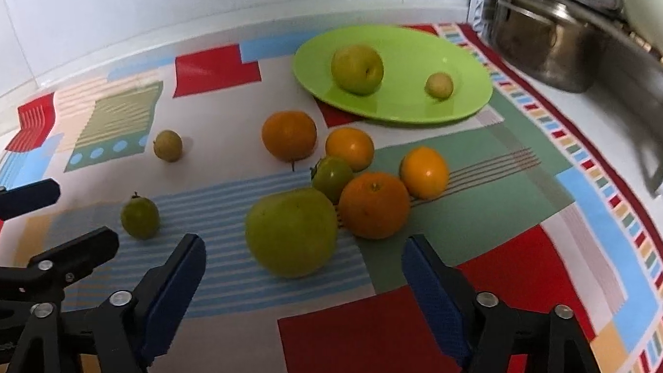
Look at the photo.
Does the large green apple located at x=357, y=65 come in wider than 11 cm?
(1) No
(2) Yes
(1)
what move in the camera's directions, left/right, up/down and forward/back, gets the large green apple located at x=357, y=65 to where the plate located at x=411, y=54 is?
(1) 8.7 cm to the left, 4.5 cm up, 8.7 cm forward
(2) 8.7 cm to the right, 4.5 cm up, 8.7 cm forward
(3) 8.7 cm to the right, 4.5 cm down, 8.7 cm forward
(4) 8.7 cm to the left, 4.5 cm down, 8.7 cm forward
(2)
